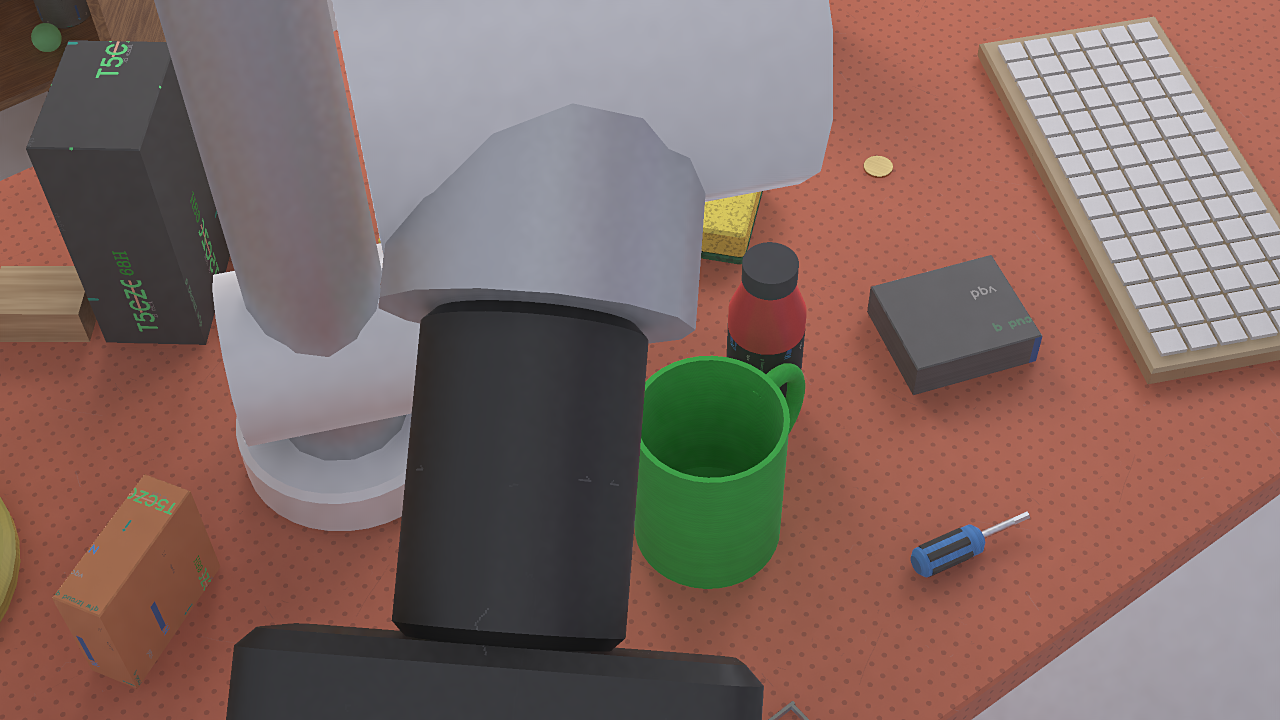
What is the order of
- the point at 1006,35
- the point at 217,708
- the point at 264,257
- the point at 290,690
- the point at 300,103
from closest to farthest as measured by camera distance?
the point at 290,690
the point at 300,103
the point at 264,257
the point at 217,708
the point at 1006,35

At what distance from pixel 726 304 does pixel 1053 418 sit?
0.683ft

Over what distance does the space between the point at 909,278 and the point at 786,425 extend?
0.203 m

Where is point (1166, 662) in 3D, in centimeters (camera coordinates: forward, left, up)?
(181.0, -57.0, -32.7)

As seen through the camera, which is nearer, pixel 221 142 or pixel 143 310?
pixel 221 142

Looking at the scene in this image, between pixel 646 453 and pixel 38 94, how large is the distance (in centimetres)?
185.0

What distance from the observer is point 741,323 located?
35.62 inches

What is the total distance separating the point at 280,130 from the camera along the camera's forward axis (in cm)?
74.1

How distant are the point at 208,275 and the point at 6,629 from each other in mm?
244

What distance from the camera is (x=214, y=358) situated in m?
1.014

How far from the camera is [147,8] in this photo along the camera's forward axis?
7.039ft

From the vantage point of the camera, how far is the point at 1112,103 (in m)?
1.123

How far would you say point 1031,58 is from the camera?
1152 millimetres

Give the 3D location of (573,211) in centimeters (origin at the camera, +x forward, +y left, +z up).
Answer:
(34.9, 1.4, 3.1)

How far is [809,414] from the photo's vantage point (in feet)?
3.215

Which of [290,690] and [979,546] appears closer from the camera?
[290,690]

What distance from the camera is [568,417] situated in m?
0.354
